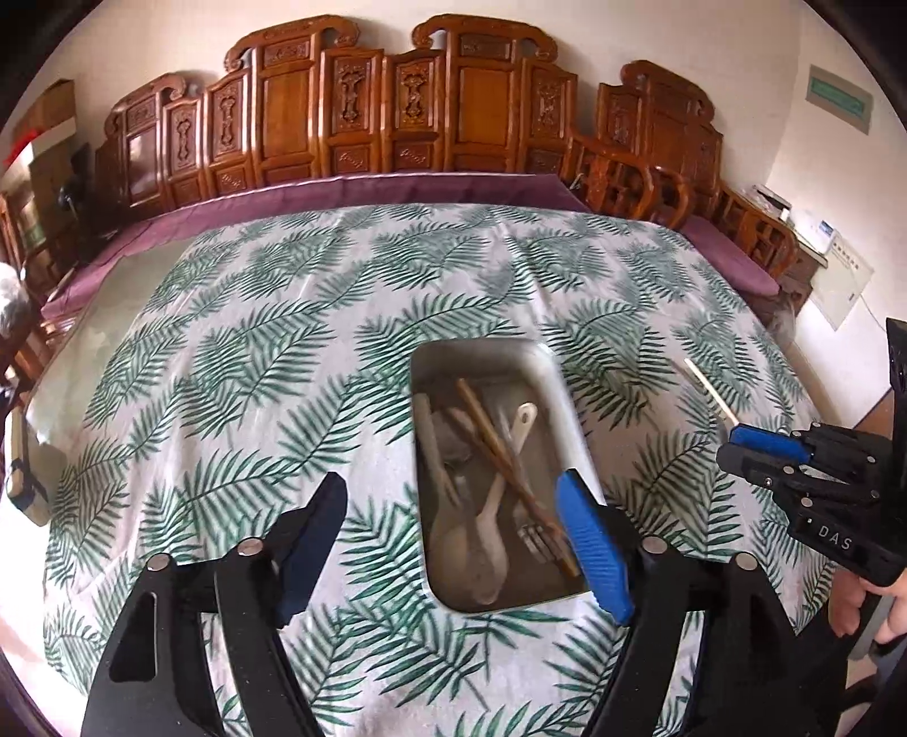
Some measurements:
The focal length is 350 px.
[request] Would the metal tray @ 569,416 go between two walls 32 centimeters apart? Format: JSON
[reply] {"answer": true}
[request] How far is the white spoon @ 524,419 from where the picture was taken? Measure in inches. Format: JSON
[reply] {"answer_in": 11.7}
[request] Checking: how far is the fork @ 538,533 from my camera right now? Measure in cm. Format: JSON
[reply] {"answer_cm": 24.4}
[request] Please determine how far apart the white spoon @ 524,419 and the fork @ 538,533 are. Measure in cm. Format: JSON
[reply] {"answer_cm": 9.9}
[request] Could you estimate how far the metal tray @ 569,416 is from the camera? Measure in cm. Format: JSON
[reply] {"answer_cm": 25.5}
